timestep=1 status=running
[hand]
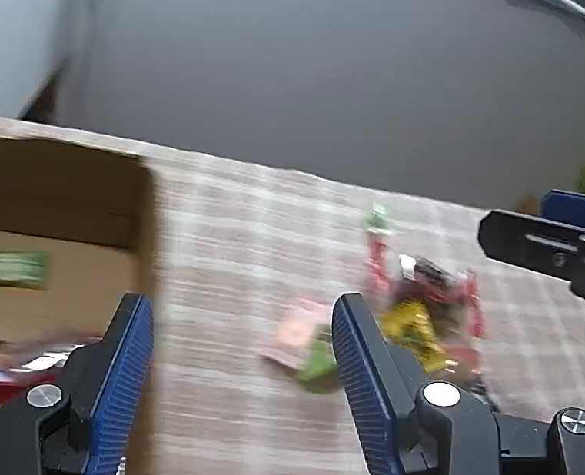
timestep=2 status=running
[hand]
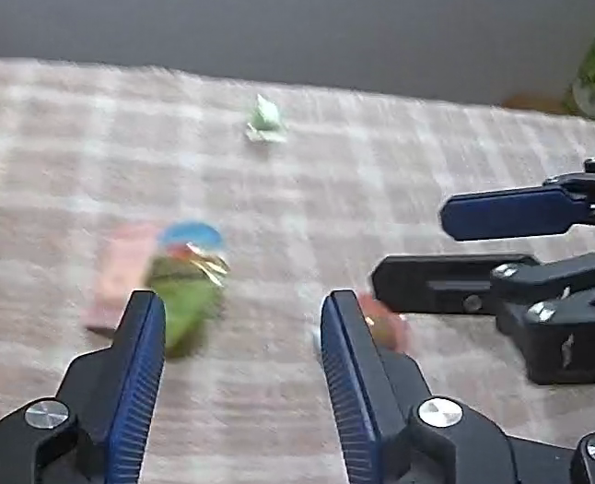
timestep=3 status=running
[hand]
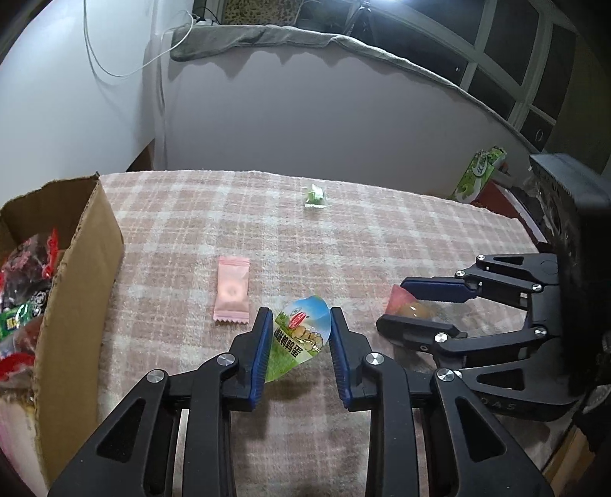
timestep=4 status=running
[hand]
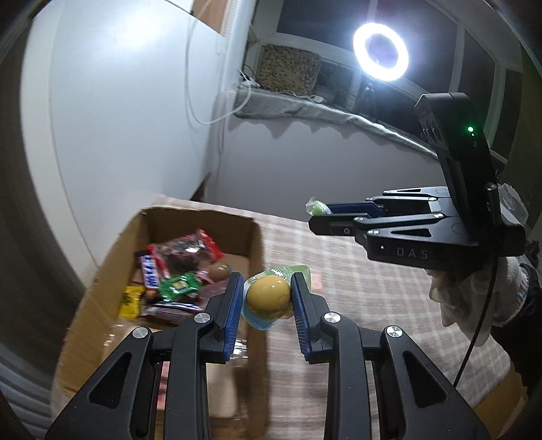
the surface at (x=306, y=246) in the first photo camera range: 319mm
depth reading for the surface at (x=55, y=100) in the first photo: 728mm
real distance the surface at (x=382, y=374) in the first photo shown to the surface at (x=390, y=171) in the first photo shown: 843mm
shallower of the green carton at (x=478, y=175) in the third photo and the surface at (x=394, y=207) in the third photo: The surface at (x=394, y=207) in the third photo
